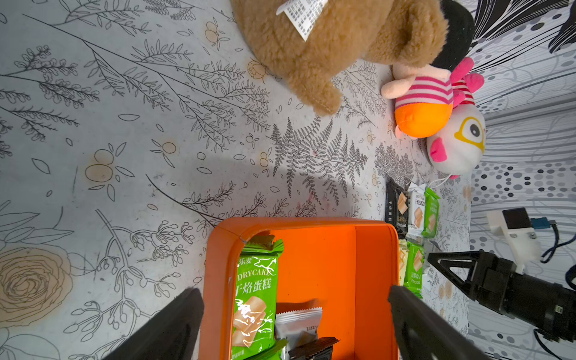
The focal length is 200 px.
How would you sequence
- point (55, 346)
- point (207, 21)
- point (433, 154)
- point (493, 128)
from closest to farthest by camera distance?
point (55, 346) → point (207, 21) → point (433, 154) → point (493, 128)

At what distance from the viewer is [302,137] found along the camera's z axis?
0.225 m

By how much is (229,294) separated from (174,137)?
112 mm

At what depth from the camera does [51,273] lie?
0.378 ft

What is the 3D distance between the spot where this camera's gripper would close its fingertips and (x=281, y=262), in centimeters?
10.7

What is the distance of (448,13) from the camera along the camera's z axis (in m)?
0.266

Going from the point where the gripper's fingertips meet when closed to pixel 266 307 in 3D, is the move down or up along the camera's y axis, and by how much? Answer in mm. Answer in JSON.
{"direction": "down", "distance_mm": 40}

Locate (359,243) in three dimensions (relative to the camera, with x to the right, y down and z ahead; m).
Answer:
(0.087, 0.074, 0.259)

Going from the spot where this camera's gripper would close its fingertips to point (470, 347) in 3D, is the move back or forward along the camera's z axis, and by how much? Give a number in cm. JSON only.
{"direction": "back", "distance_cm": 3.5}

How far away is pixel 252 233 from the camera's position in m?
0.125

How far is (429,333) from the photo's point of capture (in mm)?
68

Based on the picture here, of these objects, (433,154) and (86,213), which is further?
(433,154)

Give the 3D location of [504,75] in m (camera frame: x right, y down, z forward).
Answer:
(0.513, -0.238, 0.487)

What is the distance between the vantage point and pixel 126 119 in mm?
138

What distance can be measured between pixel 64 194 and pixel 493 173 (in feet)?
2.891

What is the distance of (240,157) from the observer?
7.19 inches

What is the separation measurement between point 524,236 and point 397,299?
1.139ft

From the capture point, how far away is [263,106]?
19.9 cm

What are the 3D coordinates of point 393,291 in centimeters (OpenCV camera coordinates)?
(4.6, 4.6, 9.1)

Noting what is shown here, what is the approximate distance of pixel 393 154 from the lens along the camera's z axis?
1.100 feet

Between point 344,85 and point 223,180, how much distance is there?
0.200 m

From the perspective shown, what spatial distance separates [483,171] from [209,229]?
0.802m

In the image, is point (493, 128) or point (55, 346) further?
point (493, 128)

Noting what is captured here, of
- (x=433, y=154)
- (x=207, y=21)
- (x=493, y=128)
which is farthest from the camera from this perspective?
(x=493, y=128)

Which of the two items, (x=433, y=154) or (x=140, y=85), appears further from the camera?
(x=433, y=154)

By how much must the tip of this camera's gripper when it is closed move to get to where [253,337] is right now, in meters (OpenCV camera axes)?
(-0.027, 0.057, 0.053)

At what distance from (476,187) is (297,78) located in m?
0.736
